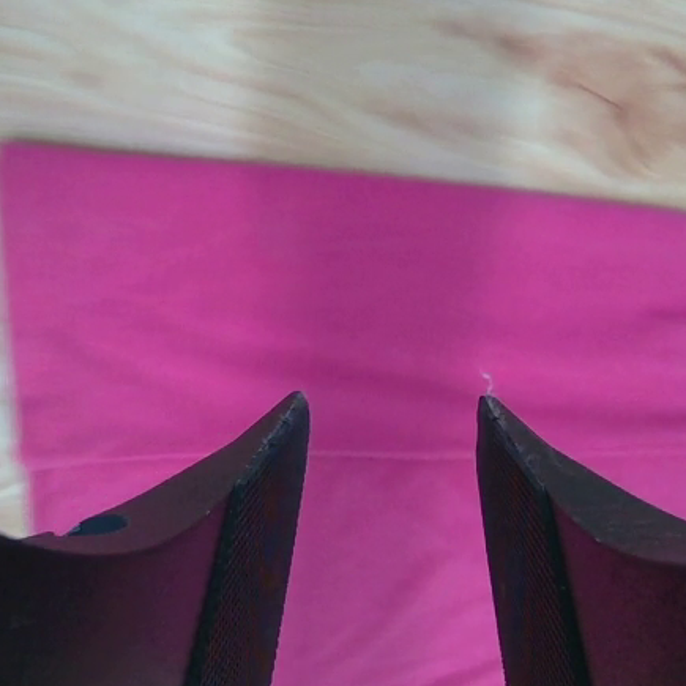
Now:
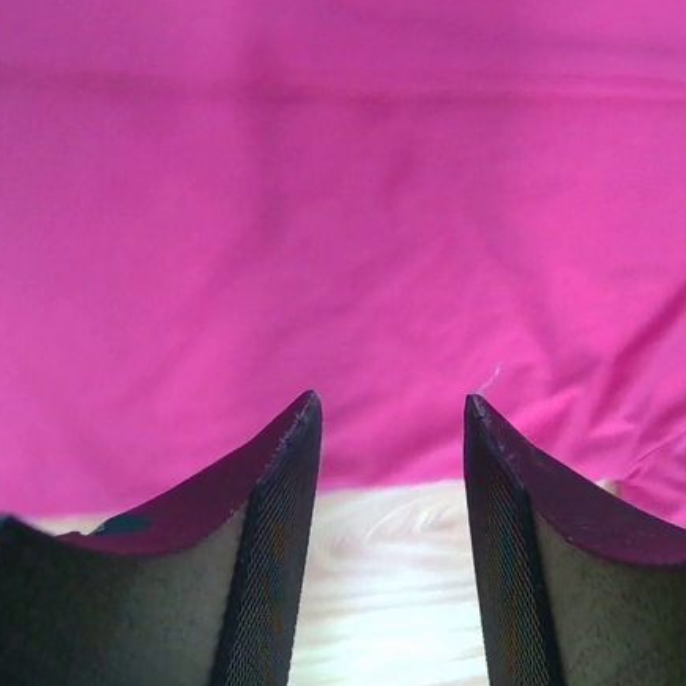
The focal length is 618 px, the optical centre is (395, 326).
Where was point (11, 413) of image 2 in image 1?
hidden
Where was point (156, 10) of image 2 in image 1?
[404, 416]
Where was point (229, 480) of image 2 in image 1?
on the gripper
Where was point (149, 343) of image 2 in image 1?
[354, 623]
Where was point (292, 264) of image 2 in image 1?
[466, 567]
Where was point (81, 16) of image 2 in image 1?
[355, 423]
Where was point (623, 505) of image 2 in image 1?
on the gripper
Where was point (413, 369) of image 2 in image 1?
hidden
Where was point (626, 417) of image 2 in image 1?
out of view
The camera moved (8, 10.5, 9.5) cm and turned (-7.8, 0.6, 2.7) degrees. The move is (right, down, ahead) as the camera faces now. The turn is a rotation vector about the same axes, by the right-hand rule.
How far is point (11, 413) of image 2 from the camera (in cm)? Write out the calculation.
Same point in image 1: hidden, so can't triangulate
Estimated depth ≈ 24.4 cm
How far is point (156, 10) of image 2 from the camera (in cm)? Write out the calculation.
Same point in image 1: (404, 416)
Lens distortion: small
Without the rotation = (404, 416) rotated by (7.8, -0.6, -2.7) degrees = (400, 331)
Shift in y = 331 − 10 = 321 px
Pixels from centre = 331 − 326 = 5 px
Depth = (focal length × move down − pixels from centre × move ahead) / shift = (618 × 10.5 − 5 × 9.5) / 321 = (6489 − 47.5) / 321 = 6441.5 / 321 = 20.1 cm
